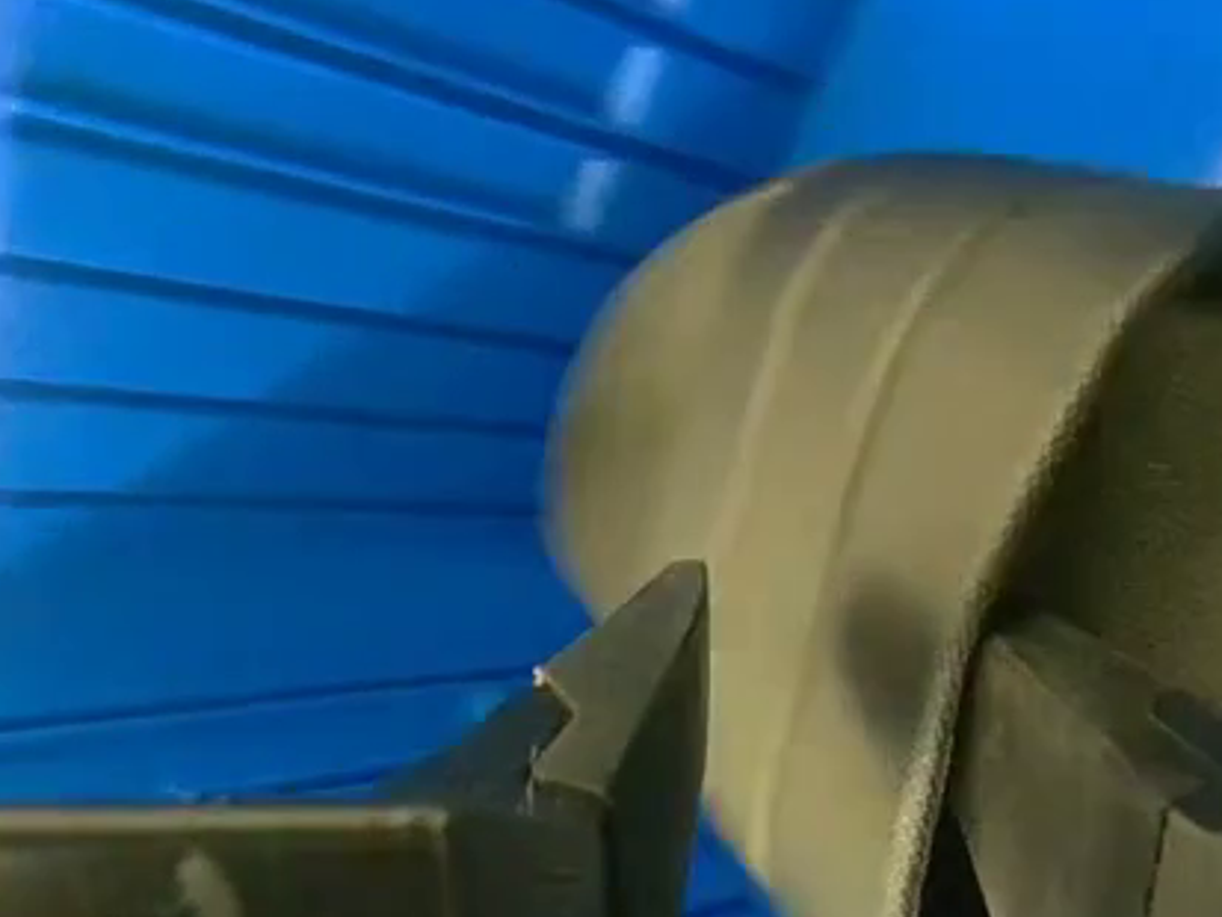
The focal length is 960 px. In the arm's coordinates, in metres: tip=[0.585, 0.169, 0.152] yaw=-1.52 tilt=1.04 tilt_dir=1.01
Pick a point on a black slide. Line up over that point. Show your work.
Black slide: pixel (856, 693)
Where the gripper would land: (818, 602)
Gap right in the picture ≈ 0.007 m
Gap up in the picture ≈ -0.009 m
Picture right, in the arm's axes = (cos(yaw), sin(yaw)) = (cos(-1.52), sin(-1.52)) = (0.051, -0.999)
Picture up, in the arm's axes = (-sin(yaw), cos(yaw)) = (0.999, 0.051)
Move = gap right × picture right + gap up × picture up = 0.007 × (0.051, -0.999) + (-0.009) × (0.999, 0.051) = (-0.009, -0.007) m
Goal = tip + move = (0.585, 0.169) + (-0.009, -0.007) = (0.576, 0.162) m
Length of the move = √((-0.009)² + (-0.007)²) = 0.011 m
Lined up already (within 0.02 m)? 0.011 < 0.02, so yes
